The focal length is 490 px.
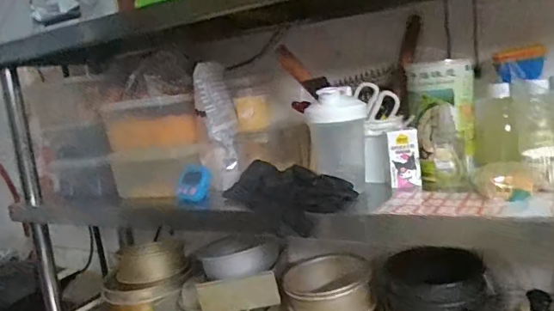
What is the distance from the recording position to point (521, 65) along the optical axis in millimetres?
714

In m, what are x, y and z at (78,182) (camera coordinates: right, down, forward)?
(-0.421, 0.058, 1.039)

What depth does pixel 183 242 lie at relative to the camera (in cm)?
114.2

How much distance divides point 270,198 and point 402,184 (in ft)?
0.740

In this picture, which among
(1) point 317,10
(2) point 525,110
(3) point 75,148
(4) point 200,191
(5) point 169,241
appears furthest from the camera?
(5) point 169,241

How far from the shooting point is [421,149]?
0.760 metres

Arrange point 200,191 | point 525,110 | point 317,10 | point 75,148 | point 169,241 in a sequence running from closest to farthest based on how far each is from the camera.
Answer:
point 525,110
point 200,191
point 317,10
point 75,148
point 169,241

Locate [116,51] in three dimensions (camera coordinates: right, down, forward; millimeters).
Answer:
(-397, -259, 1210)

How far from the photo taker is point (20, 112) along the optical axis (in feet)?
3.395

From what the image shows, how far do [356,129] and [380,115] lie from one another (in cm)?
6.3

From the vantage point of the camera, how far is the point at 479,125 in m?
0.769

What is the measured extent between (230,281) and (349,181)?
13.53 inches

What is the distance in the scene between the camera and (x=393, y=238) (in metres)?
0.923

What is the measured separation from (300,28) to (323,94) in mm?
268

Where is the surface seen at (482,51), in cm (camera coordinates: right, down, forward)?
(33.2, -16.8, 79.0)

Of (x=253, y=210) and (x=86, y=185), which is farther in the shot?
(x=86, y=185)

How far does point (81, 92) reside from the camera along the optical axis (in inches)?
39.69

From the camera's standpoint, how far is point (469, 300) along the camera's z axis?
0.796m

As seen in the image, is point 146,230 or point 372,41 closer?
point 372,41

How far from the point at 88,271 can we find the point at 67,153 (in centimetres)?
38.8

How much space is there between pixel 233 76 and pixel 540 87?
538mm

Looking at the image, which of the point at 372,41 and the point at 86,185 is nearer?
the point at 372,41

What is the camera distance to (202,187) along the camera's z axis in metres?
0.810
